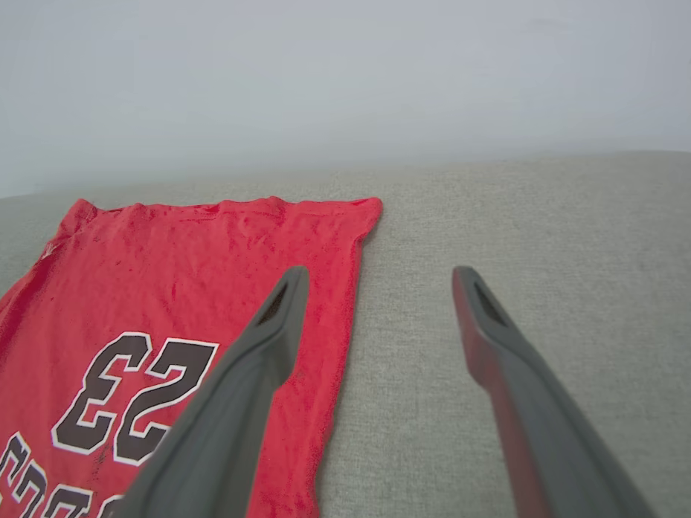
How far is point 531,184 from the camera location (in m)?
0.319

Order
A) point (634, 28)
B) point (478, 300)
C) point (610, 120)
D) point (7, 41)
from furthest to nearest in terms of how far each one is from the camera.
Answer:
point (7, 41)
point (610, 120)
point (634, 28)
point (478, 300)

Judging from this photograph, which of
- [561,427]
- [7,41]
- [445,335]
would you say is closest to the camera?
[561,427]

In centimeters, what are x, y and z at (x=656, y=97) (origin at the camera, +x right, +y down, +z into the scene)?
(40.0, -20.9, 42.1)

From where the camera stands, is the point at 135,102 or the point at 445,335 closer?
the point at 445,335

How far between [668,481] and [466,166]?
0.953 feet

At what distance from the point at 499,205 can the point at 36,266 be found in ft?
1.408

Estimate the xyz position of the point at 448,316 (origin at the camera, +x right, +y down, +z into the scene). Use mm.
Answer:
(71, 39, 243)

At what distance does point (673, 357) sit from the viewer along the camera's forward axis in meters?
0.198

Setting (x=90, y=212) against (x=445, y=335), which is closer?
(x=445, y=335)

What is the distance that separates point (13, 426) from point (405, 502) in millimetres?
271

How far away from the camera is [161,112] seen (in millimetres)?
552

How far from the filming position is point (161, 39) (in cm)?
46.9

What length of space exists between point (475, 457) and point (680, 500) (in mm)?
101

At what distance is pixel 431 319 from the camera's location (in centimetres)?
24.4

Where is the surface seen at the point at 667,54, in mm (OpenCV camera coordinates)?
(382, -244, 383)

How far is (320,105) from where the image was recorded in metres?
0.507

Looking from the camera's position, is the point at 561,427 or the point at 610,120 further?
the point at 610,120

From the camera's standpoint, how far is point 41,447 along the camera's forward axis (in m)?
0.243

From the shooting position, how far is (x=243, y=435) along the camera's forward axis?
0.066m

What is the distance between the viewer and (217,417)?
0.065m

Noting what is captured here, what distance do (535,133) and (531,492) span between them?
539mm

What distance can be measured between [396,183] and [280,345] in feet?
0.971
